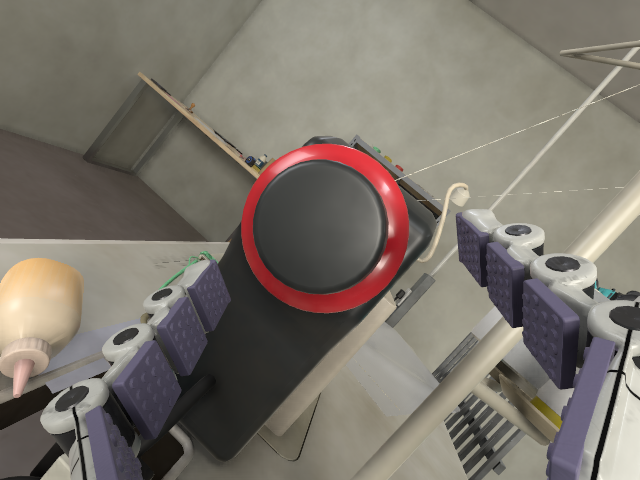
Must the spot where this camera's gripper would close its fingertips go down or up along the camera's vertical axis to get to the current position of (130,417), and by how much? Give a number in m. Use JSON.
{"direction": "down", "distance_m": 0.041}

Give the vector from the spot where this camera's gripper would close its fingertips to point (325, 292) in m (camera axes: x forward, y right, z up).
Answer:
(0.016, -0.004, -0.014)

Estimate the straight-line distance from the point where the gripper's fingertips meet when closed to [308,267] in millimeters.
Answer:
20

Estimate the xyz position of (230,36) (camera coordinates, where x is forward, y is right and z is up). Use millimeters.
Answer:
(3158, -808, 1836)

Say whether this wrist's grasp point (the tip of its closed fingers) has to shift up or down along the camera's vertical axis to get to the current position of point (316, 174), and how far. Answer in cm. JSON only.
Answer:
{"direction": "up", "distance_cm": 4.2}

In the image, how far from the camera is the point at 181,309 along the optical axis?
12.4 centimetres

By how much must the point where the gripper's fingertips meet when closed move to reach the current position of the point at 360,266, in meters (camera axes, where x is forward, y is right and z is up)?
(0.012, 0.012, -0.001)

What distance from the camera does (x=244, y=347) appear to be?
0.226 meters

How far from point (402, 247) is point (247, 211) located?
0.083 m

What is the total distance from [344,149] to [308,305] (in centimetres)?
8.2

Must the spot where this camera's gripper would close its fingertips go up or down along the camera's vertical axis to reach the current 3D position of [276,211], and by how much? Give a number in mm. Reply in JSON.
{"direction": "up", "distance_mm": 24}

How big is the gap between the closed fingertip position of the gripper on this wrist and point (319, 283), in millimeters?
19

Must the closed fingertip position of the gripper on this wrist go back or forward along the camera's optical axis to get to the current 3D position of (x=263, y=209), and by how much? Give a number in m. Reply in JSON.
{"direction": "forward", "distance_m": 0.019}

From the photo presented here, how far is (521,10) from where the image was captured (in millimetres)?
2624

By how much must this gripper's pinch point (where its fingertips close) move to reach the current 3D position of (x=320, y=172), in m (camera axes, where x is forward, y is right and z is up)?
(0.015, -0.006, 0.043)

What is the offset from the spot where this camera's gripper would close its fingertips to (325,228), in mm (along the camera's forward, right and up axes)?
(15, -4, 16)

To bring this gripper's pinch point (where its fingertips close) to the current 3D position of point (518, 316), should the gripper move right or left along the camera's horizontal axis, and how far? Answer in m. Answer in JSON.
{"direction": "right", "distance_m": 0.054}

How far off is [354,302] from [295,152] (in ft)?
0.274

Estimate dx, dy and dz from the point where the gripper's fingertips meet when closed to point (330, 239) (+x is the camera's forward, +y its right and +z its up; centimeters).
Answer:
(1.4, -0.2, 1.1)

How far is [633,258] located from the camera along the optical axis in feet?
8.875
